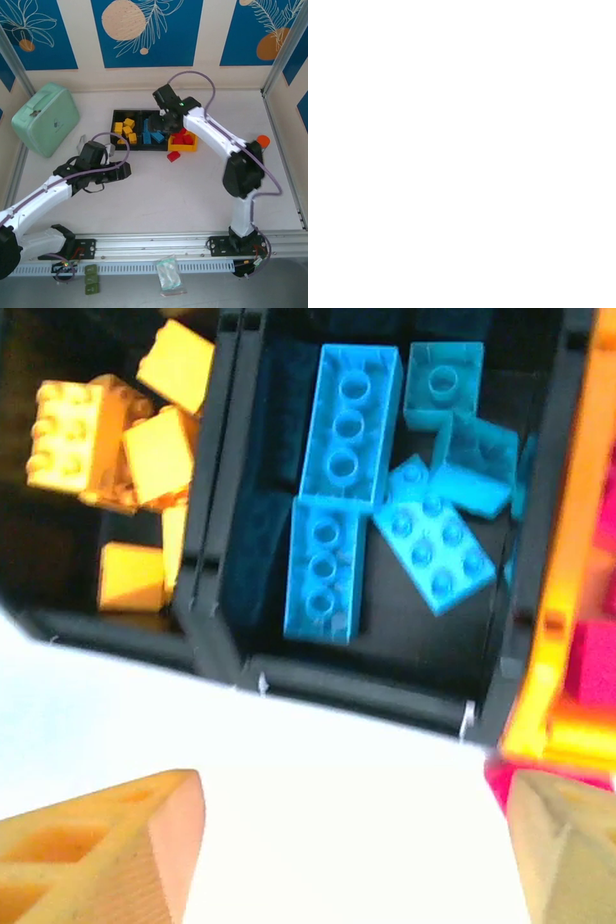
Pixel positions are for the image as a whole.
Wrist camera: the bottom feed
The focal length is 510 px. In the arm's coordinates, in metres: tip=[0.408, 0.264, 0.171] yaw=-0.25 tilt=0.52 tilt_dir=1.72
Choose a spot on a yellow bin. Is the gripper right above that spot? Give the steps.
Yellow bin: pixel (558, 565)
Where the gripper would land: (417, 701)
Error right in the image ≈ 0.048 m
Error up in the image ≈ 0.051 m
Image right, in the arm's axes = (cos(yaw), sin(yaw)) = (cos(-0.25), sin(-0.25)) = (0.969, -0.247)
Image up, in the arm's axes = (-sin(yaw), cos(yaw)) = (0.247, 0.969)
Move = error right × image right + error up × image up = 0.048 × (0.969, -0.247) + 0.051 × (0.247, 0.969) = (0.059, 0.038) m
New position = tip + move = (0.408, 0.264) + (0.059, 0.038) = (0.467, 0.302) m
Distance to move = √(0.059² + 0.038²) = 0.070 m
Lined up (within 0.02 m)? 0.070 ≥ 0.02, so no
